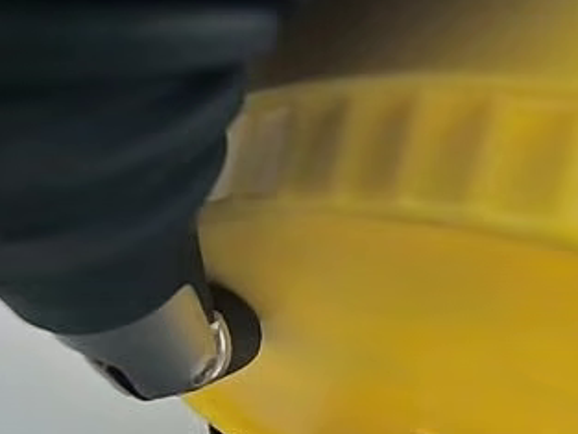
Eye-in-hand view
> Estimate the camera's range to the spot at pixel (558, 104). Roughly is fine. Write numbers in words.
Six centimetres
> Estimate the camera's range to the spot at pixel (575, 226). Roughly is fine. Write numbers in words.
Six centimetres
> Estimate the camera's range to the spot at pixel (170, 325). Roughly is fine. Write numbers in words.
Nine centimetres
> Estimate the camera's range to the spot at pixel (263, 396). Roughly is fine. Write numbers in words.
Sixteen centimetres
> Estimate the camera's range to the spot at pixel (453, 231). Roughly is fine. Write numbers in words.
Six centimetres
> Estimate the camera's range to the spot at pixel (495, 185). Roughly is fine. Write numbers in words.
Six centimetres
